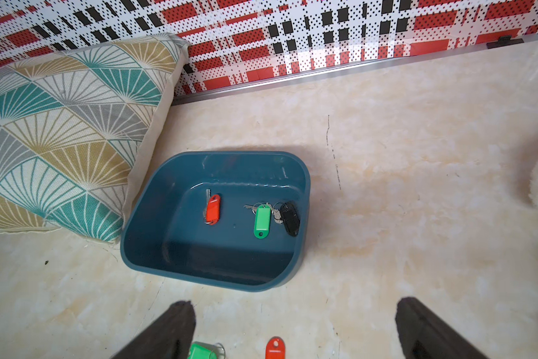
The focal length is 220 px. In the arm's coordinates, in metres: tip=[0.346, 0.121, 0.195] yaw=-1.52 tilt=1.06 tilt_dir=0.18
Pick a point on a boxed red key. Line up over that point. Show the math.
Boxed red key: at (213, 209)
Where the gripper would land: (330, 334)
Gap right in the image: about -0.169 m
Gap up in the image: about 0.159 m
Image right, in the arm's axes = (cos(yaw), sin(yaw)) = (cos(-1.52), sin(-1.52)) = (0.051, -0.999)
Image up, in the arm's axes = (-sin(yaw), cos(yaw)) = (0.999, 0.051)
Move = gap right * image right + gap up * image up = -0.169 * (0.051, -0.999) + 0.159 * (0.999, 0.051) = (0.150, 0.177) m
Target = tip + move = (0.346, 0.121) + (0.150, 0.177) = (0.496, 0.298) m
Length of the move = sqrt(0.150^2 + 0.177^2) = 0.232 m
Lined up already (within 0.02 m)? 0.232 >= 0.02, so no
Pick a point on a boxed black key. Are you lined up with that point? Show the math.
Boxed black key: at (289, 218)
Where the gripper would land: (330, 334)
Gap right in the image: about -0.045 m
Gap up in the image: about 0.132 m
Image right, in the arm's axes = (cos(yaw), sin(yaw)) = (cos(-1.52), sin(-1.52)) = (0.051, -0.999)
Image up, in the arm's axes = (-sin(yaw), cos(yaw)) = (0.999, 0.051)
Move = gap right * image right + gap up * image up = -0.045 * (0.051, -0.999) + 0.132 * (0.999, 0.051) = (0.130, 0.052) m
Target = tip + move = (0.346, 0.121) + (0.130, 0.052) = (0.476, 0.173) m
Length of the move = sqrt(0.130^2 + 0.052^2) = 0.140 m
Lined up (within 0.02 m)? 0.140 >= 0.02, so no
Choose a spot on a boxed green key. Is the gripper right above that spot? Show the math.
Boxed green key: at (261, 222)
Where the gripper would land: (330, 334)
Gap right in the image: about -0.087 m
Gap up in the image: about 0.132 m
Image right, in the arm's axes = (cos(yaw), sin(yaw)) = (cos(-1.52), sin(-1.52)) = (0.051, -0.999)
Image up, in the arm's axes = (-sin(yaw), cos(yaw)) = (0.999, 0.051)
Move = gap right * image right + gap up * image up = -0.087 * (0.051, -0.999) + 0.132 * (0.999, 0.051) = (0.127, 0.094) m
Target = tip + move = (0.346, 0.121) + (0.127, 0.094) = (0.473, 0.215) m
Length of the move = sqrt(0.127^2 + 0.094^2) = 0.158 m
Lined up (within 0.02 m)? 0.158 >= 0.02, so no
